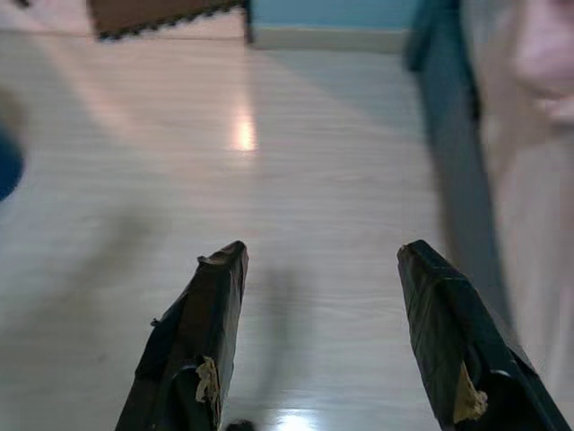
- nearer of the surface at column 395, row 22 and the surface at column 74, row 282: the surface at column 74, row 282
- depth at the surface at column 65, row 142: 36.3 in
- estimated depth of the surface at column 198, row 386: 2.6 in
- the surface at column 270, row 17 → the surface at column 395, row 22 length: 13.2 in
- the surface at column 322, row 138 ↔ the surface at column 198, row 386 distance: 34.2 in
